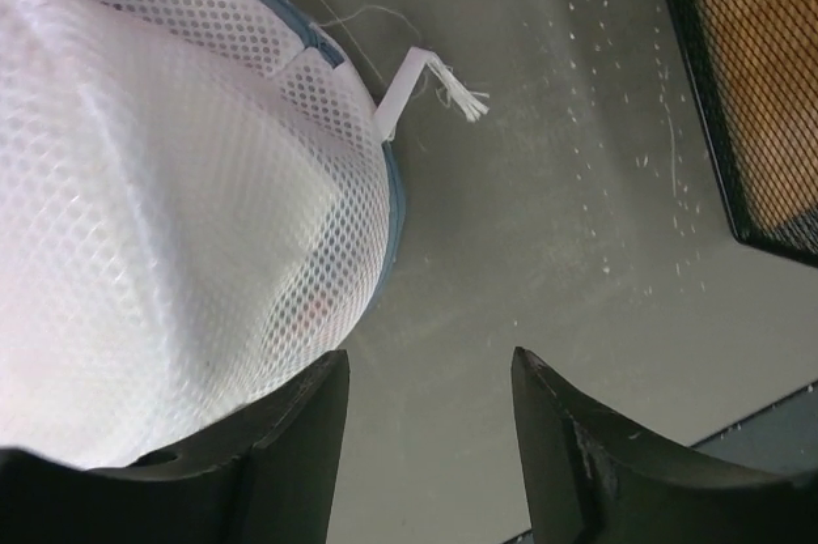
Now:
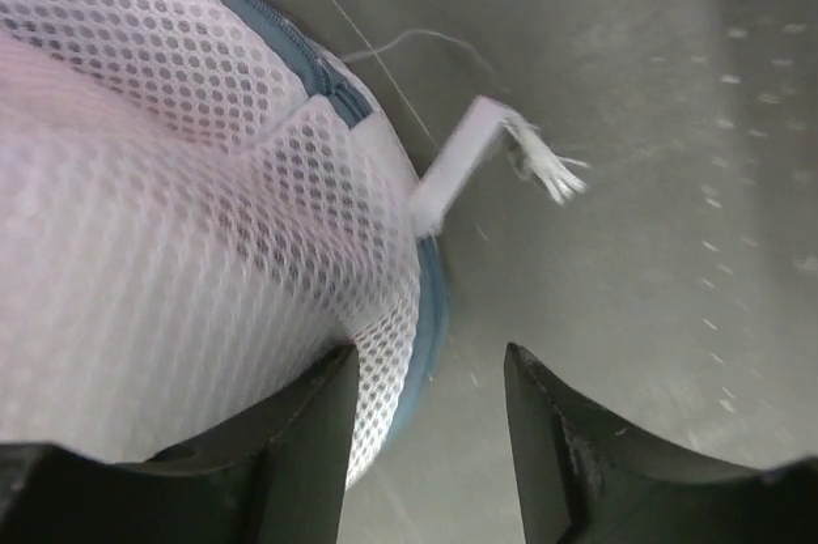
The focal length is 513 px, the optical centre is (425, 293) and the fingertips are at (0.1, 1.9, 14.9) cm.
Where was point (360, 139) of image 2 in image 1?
[340, 74]
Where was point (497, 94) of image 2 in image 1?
[423, 46]
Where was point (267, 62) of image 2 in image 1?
[278, 25]
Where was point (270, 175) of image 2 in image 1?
[285, 96]
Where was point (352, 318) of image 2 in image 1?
[352, 190]
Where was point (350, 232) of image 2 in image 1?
[340, 133]
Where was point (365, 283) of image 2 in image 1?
[356, 168]
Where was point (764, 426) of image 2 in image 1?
[633, 284]
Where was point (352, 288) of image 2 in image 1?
[349, 170]
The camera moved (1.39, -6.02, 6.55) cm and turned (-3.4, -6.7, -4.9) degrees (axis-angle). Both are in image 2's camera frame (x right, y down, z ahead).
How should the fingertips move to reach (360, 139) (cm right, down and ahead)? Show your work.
Same point in image 1: (340, 74)
Lens distortion: small
Without the rotation = (340, 74) rotated by (3.4, 6.7, 4.9) degrees = (420, 35)
Parallax in y = 35 - 139 = -104 px
Pixels from centre = 35 - 293 = -258 px
Depth = (focal length * move down - pixels from centre * move ahead) / parallax = (513 * (-6.02) - (-258) * 6.55) / (-104) = (-3088.26 - (-1689.9)) / (-104) = -1398.36 / (-104) = 13.4 cm
Right of the camera = (x - centre x) * depth / focal length = (360 - 425) * 13.4 / 513 = -1.7 cm
Down from the camera = (y - centre y) * depth / focal length = (139 - 293) * 13.4 / 513 = -4.0 cm
From the fingertips = (right, down, depth) - fingertips = (-1.7, -4.0, 13.4) - (0.1, 1.9, 14.9) = (-1.8, -5.9, -1.5) cm
Would the fingertips close on that exact spot? no
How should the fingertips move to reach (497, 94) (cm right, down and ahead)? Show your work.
Same point in image 1: (423, 46)
Lens distortion: small
Without the rotation = (423, 46) rotated by (3.4, 6.7, 4.9) degrees = (507, 8)
Parallax in y = 8 - 94 = -86 px
Pixels from centre = 8 - 293 = -285 px
Depth = (focal length * move down - pixels from centre * move ahead) / parallax = (513 * (-6.02) - (-285) * 6.55) / (-86) = (-3088.26 - (-1866.75)) / (-86) = -1221.51 / (-86) = 14.2 cm
Right of the camera = (x - centre x) * depth / focal length = (497 - 425) * 14.2 / 513 = 2.0 cm
Down from the camera = (y - centre y) * depth / focal length = (94 - 293) * 14.2 / 513 = -5.5 cm
From the fingertips = (right, down, depth) - fingertips = (2.0, -5.5, 14.2) - (0.1, 1.9, 14.9) = (1.9, -7.4, -0.7) cm
Would the fingertips close on that exact spot? no
